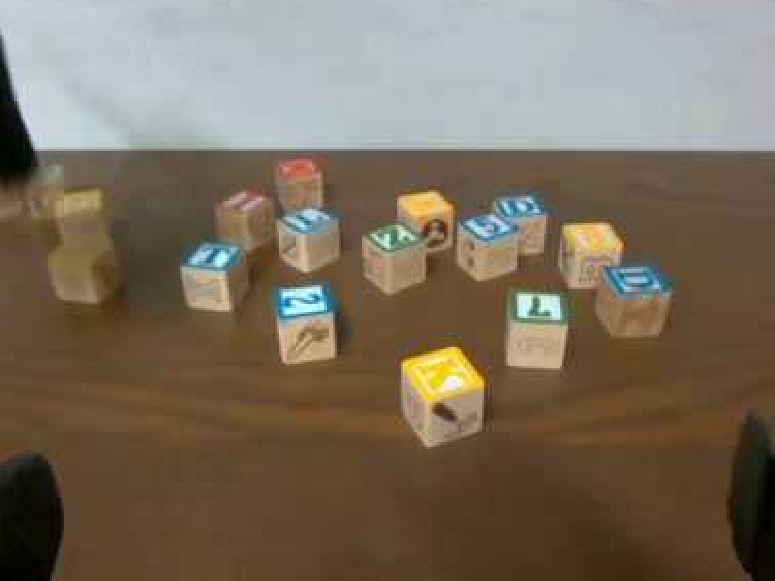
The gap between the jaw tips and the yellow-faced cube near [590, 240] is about 34.9 centimetres.
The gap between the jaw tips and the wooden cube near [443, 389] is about 21.0 centimetres.
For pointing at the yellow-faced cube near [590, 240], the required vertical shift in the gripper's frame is down.
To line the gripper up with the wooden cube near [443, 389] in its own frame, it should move 2.3 centimetres right and 10.3 centimetres down.
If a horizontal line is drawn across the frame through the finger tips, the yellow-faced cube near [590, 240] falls above it.
